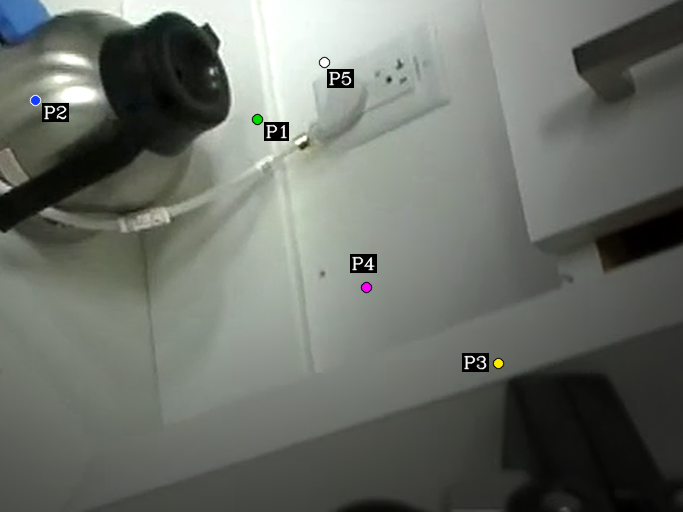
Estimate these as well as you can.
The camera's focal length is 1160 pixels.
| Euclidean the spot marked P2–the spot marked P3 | 74.6 centimetres. |
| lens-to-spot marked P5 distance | 102.4 centimetres. |
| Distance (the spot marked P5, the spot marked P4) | 22.2 centimetres. |
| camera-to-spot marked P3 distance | 17.7 centimetres. |
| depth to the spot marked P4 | 92.0 centimetres. |
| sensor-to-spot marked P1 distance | 103.3 centimetres. |
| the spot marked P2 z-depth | 86.8 centimetres. |
